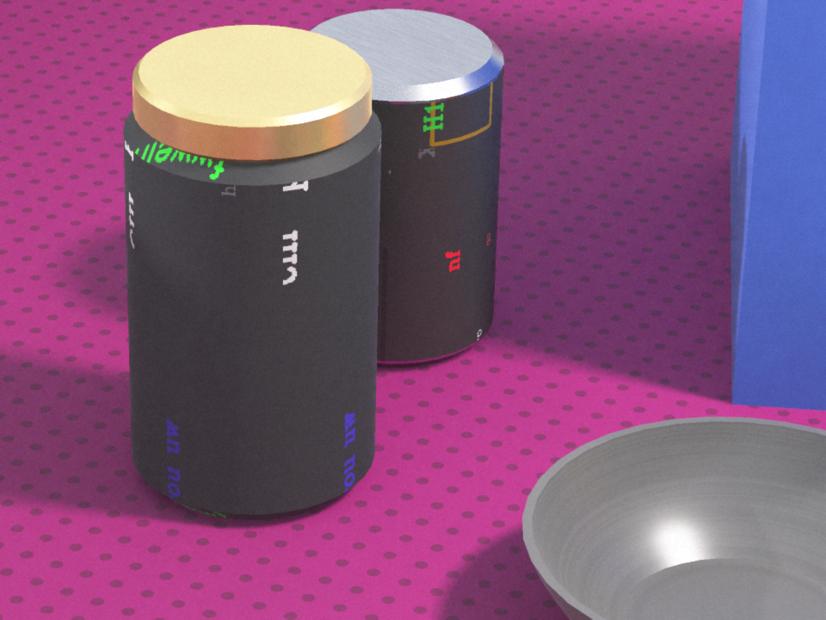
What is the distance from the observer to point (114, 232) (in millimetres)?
1133

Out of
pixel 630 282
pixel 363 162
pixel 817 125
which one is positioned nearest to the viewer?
pixel 363 162

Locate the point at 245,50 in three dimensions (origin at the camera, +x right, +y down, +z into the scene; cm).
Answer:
(-5.3, -8.2, 93.2)

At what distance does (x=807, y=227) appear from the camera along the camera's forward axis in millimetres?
995

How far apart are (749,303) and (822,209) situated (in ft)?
0.142

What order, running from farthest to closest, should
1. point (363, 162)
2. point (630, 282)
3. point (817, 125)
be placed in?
point (630, 282) > point (817, 125) > point (363, 162)

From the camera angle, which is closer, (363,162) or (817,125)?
(363,162)

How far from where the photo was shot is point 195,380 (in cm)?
92.9

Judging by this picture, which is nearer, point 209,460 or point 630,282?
point 209,460

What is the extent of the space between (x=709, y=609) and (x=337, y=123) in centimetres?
18.9

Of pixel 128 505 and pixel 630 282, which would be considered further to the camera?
pixel 630 282

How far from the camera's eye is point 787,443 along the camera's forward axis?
0.944 metres

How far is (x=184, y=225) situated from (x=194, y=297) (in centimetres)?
2.5

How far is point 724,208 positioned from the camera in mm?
1164

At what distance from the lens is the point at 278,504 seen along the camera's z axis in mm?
949

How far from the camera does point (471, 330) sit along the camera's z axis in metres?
1.050

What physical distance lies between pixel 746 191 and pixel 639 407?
84 mm

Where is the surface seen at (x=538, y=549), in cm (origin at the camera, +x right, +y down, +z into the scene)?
(3.8, 7.2, 88.2)

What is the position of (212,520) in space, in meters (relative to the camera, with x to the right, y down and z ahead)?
(-0.065, 0.068, 0.957)

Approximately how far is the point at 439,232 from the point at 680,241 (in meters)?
0.151

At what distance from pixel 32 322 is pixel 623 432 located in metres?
0.246

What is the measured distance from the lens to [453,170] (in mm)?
1012

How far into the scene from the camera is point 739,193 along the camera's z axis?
1.085m
